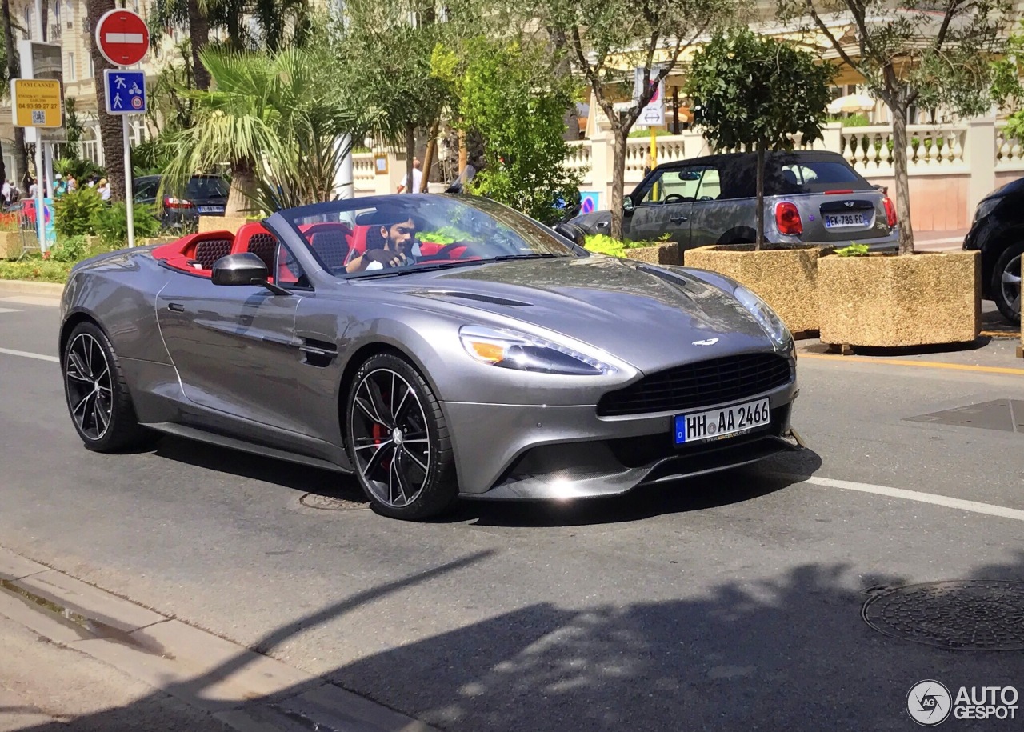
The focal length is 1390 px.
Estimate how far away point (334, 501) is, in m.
6.50
